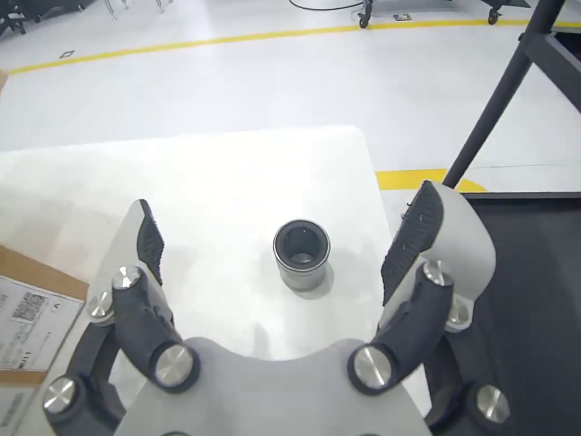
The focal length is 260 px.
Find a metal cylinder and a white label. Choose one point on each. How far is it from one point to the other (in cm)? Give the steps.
Metal cylinder: pixel (301, 243), depth ≈ 26.3 cm
White label: pixel (0, 321), depth ≈ 20.0 cm
Gap across the image ≈ 26.0 cm
Depth gap = 26.3 − 20.0 = 6.3 cm
Total distance = √(gap across the image² + depth gap²) = √(26.0² + 6.3²) = 26.8 cm
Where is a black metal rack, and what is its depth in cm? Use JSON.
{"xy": [557, 330], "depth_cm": 38.6}
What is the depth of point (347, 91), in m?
1.555
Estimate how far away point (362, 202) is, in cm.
33.1
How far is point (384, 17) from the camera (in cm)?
210.8
